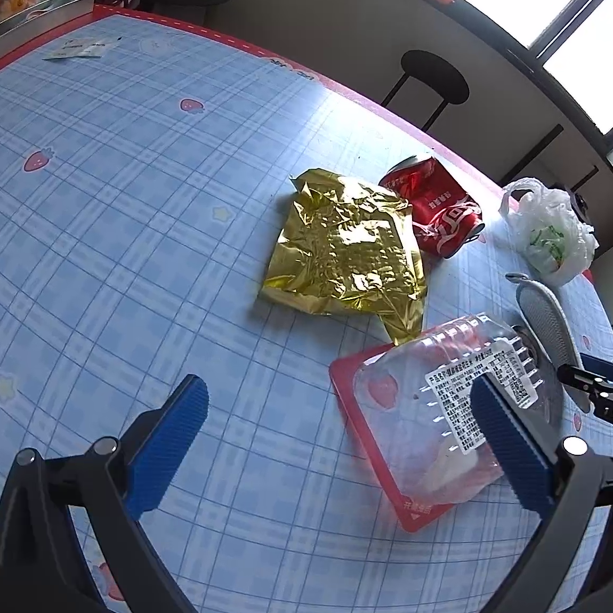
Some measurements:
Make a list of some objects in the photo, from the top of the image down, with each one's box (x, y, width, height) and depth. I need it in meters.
1. black stool: [381, 50, 89, 82], 0.842 m
2. red soda can: [380, 156, 105, 102], 0.285 m
3. gold foil wrapper: [262, 169, 164, 176], 0.222 m
4. white plastic bag: [500, 178, 98, 108], 0.393 m

